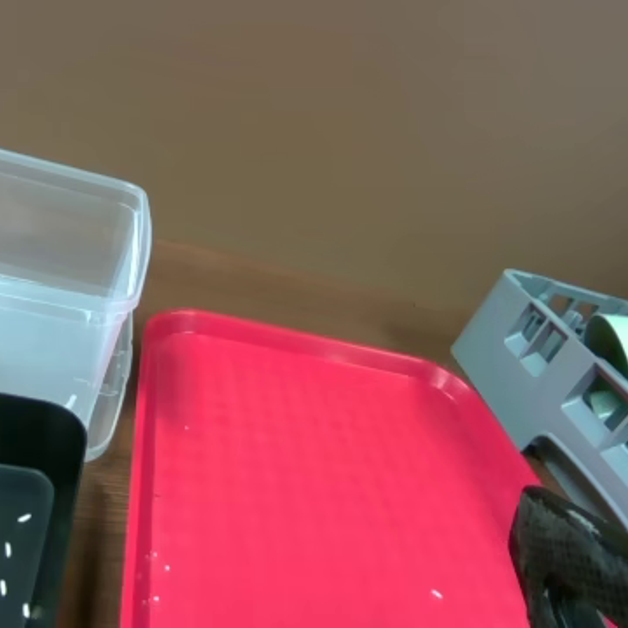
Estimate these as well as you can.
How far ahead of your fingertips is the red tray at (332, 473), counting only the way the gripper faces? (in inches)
9 in from the fingertips.

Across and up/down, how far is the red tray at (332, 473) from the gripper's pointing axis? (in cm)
Move 6 cm to the right and 19 cm down.

